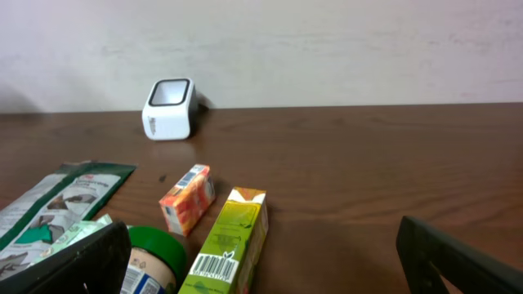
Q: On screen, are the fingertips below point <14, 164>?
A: yes
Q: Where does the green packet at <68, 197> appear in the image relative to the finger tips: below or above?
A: above
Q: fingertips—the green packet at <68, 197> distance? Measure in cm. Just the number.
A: 36.8
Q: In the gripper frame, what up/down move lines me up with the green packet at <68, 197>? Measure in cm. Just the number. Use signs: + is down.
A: 14.0
